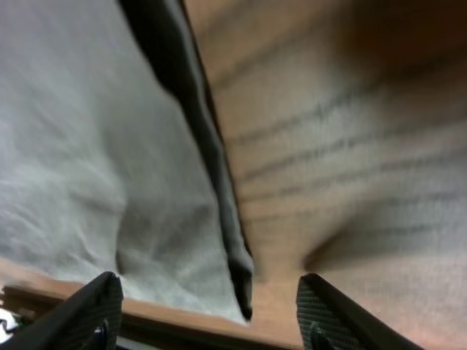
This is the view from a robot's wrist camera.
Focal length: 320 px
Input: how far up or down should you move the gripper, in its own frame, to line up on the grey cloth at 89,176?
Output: 3 centimetres up
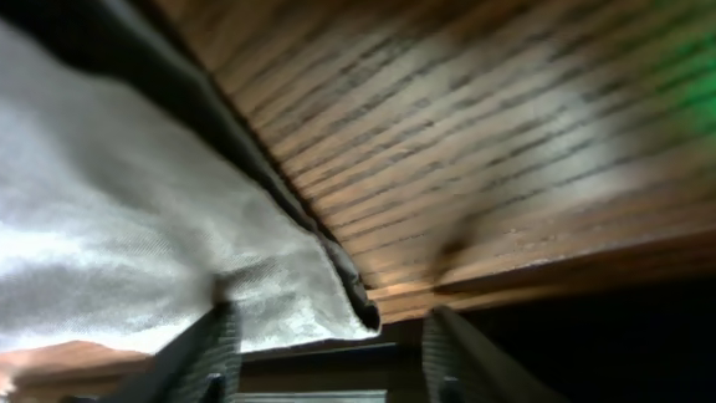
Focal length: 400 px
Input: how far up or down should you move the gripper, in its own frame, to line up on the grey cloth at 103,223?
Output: 3 centimetres up
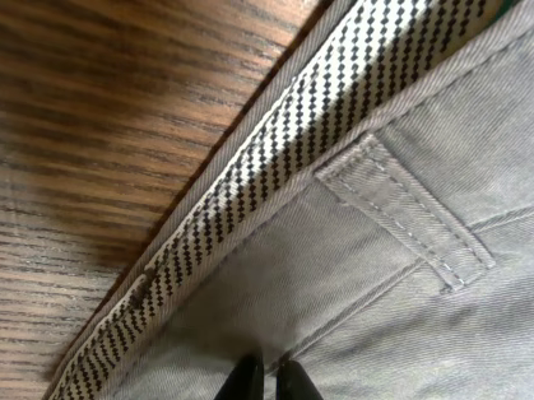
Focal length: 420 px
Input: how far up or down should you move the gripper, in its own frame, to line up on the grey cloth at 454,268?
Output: 3 centimetres up
